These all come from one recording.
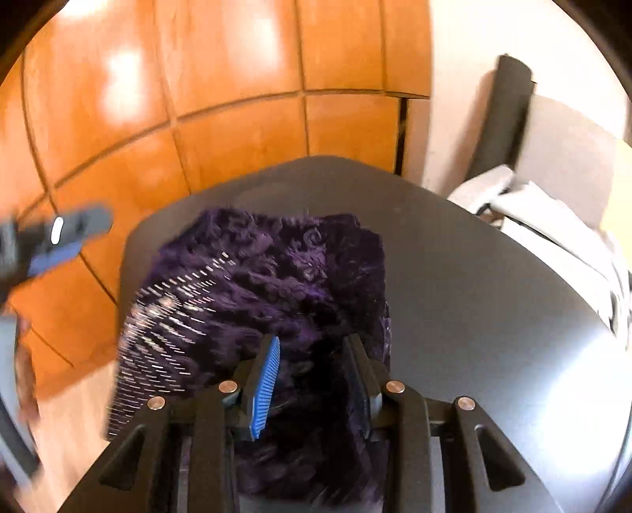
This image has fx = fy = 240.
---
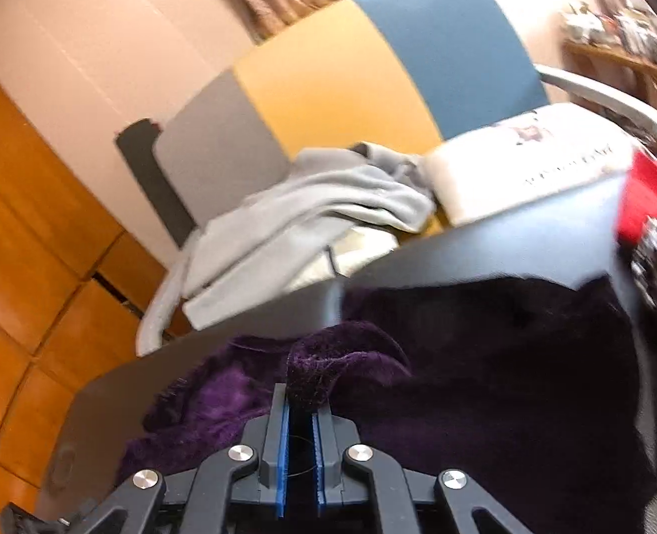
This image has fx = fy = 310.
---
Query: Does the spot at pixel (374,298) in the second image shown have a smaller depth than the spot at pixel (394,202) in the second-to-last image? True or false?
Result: True
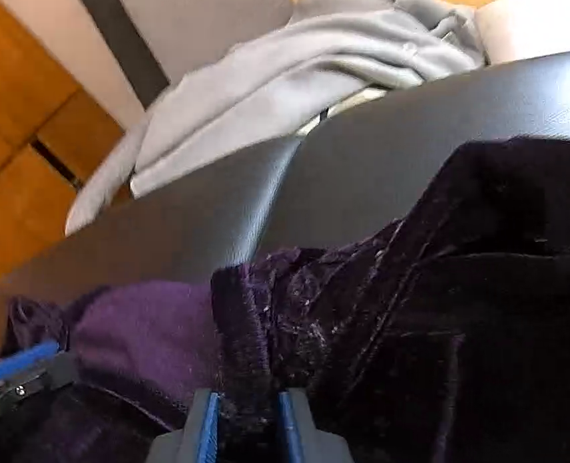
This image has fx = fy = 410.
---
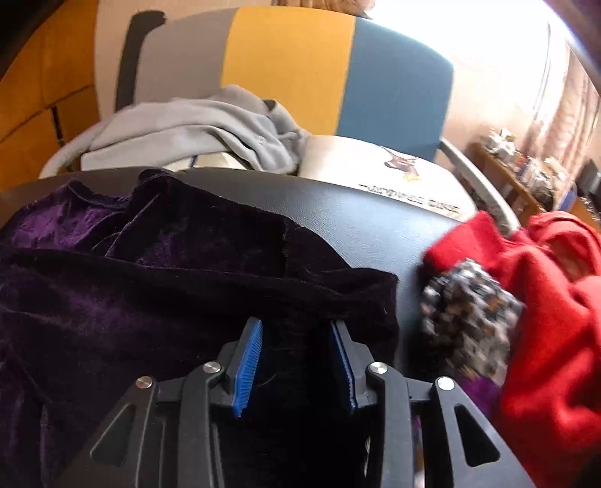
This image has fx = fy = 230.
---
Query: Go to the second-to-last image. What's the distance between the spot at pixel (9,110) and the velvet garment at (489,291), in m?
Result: 1.404 metres
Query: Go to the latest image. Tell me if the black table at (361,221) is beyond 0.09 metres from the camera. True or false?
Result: True
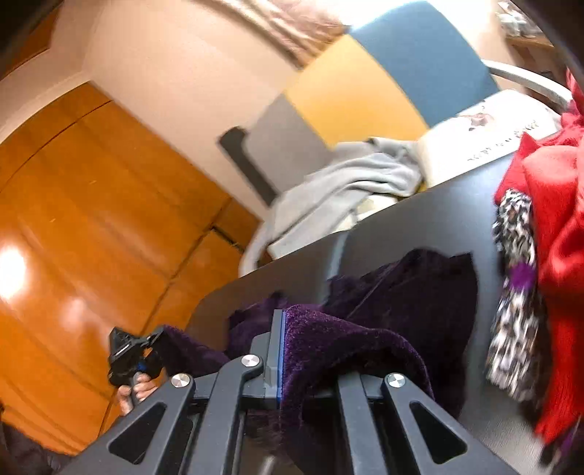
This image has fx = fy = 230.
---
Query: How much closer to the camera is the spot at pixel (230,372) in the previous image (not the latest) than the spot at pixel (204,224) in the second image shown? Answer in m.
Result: 0.863 metres
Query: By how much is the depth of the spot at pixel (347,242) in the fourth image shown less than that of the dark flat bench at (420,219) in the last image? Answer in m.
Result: 0.096 metres
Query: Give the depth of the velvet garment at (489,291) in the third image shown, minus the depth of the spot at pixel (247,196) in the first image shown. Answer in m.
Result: -0.270 metres
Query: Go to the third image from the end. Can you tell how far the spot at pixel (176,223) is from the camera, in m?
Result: 0.358 metres
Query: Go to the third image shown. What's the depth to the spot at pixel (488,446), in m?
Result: 0.100 metres
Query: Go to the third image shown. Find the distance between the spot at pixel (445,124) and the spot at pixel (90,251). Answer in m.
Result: 0.398 metres
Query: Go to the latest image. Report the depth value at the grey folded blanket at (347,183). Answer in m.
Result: 0.662 metres
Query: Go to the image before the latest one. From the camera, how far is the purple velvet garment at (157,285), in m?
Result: 0.123 metres
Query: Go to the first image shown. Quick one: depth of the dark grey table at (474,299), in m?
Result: 0.209 metres
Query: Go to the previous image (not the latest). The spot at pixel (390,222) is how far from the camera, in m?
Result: 0.229 metres
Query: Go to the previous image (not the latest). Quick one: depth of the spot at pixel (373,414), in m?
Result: 0.062 metres
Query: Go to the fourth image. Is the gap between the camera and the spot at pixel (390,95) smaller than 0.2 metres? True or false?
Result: False
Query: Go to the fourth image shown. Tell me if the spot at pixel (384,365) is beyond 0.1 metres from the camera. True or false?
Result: False
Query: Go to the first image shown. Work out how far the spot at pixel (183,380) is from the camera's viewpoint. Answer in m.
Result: 0.139 metres
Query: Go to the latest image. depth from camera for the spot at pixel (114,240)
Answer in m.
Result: 0.983 metres
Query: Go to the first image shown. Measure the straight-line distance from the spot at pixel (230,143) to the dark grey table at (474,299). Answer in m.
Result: 0.598 metres
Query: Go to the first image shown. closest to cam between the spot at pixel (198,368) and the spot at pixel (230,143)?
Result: The spot at pixel (198,368)
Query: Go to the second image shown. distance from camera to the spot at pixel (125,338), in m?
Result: 0.999 metres
